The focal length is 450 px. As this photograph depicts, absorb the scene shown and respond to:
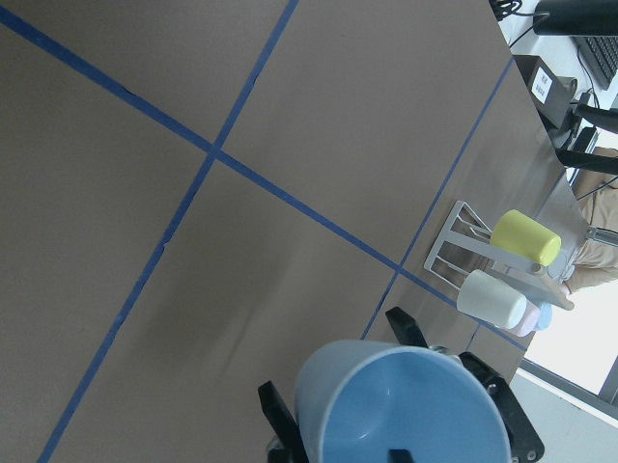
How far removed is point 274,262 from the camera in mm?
539

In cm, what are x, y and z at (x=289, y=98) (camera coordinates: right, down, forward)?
(-2.2, -14.4, 47.7)

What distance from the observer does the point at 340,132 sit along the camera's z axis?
0.541m

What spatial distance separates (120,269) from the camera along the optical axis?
41.5 cm

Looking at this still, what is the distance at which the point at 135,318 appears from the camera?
0.442 m

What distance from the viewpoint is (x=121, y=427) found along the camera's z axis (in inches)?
18.50

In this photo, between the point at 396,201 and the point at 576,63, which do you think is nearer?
the point at 396,201

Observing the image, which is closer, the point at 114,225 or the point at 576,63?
the point at 114,225

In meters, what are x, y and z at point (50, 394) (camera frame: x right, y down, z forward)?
(-0.236, 0.146, 0.409)

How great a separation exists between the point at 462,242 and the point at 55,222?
0.593m

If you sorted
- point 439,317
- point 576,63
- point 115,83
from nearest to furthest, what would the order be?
point 115,83 → point 439,317 → point 576,63

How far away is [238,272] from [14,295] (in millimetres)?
215

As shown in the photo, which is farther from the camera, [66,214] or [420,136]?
[420,136]

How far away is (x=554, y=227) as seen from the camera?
111.4 cm

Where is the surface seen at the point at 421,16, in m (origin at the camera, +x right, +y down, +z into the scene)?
(0.142, -0.275, 0.568)

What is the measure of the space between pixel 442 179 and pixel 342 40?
31.1cm

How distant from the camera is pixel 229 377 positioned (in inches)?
21.65

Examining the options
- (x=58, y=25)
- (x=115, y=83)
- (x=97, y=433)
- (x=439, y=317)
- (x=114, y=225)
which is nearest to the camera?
(x=58, y=25)

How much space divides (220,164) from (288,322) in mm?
240

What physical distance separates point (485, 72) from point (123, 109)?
0.560 meters

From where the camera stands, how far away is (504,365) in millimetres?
1210

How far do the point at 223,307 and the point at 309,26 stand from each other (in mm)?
317

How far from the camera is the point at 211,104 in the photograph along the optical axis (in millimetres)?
422
